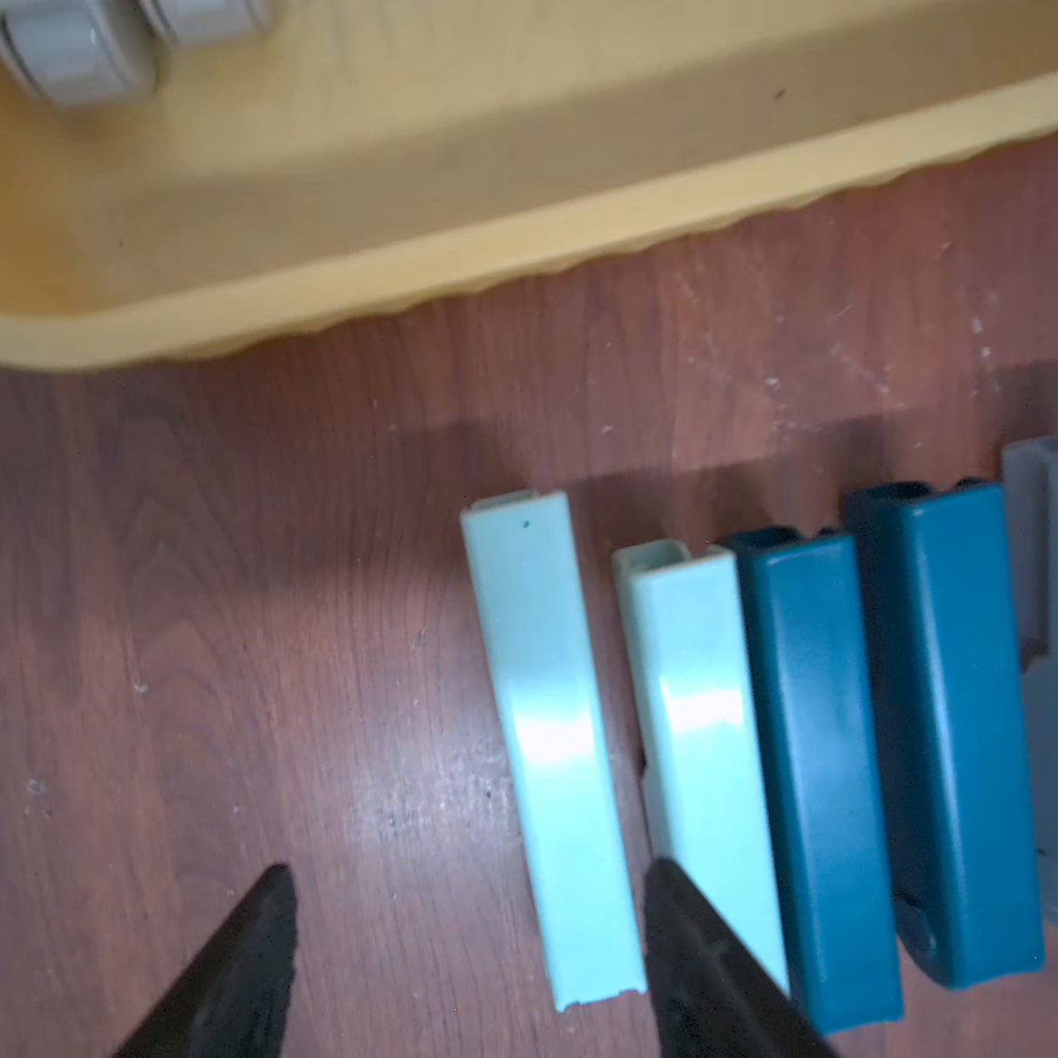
[request] Judging by the image, how wide do you think the mint green bar at pixel (521, 553) is? Tell me briefly.
[reply] I'd put it at 2.6 cm.
[request] I need the length of the mint green bar at pixel (521, 553). Tell me briefly.
[reply] Maybe 13.6 cm.
